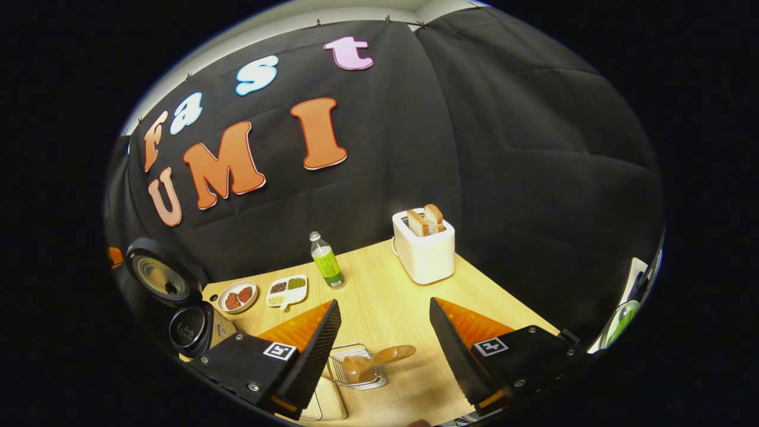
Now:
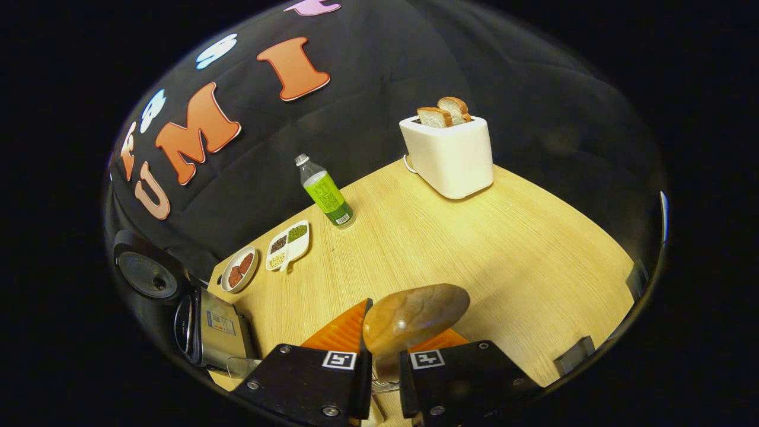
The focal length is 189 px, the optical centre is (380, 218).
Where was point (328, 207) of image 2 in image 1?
[327, 273]
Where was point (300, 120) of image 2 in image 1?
[316, 190]
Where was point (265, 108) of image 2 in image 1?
[289, 169]
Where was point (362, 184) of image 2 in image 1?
[354, 256]
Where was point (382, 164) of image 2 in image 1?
[374, 241]
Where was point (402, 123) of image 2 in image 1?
[394, 218]
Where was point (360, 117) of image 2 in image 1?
[364, 198]
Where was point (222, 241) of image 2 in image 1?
[220, 265]
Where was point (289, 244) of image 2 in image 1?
[289, 290]
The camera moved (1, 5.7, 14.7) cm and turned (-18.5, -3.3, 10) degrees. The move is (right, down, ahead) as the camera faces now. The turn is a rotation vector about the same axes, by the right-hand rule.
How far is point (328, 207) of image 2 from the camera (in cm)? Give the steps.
Same point in image 1: (327, 273)
Lens distortion: too large to triangulate
Depth by eye: about 39.7 cm
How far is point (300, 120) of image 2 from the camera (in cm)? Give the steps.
Same point in image 1: (316, 190)
Lens distortion: too large to triangulate
Depth by eye: about 46.7 cm
